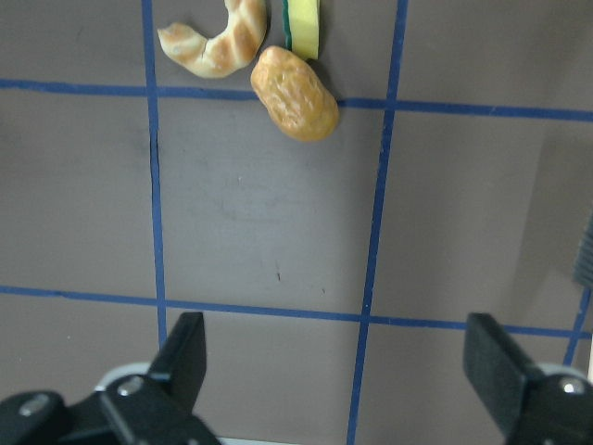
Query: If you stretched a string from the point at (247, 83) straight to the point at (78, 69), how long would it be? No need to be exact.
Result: 174 mm
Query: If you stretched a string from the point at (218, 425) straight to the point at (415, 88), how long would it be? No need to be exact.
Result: 445 mm
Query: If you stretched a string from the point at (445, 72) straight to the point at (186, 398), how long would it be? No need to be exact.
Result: 395 mm
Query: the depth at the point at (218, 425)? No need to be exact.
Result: It's roughly 520 mm from the lens.
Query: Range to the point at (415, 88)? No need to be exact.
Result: The point at (415, 88) sits about 420 mm away.
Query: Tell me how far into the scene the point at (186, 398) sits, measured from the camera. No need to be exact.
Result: It's 114 mm away.
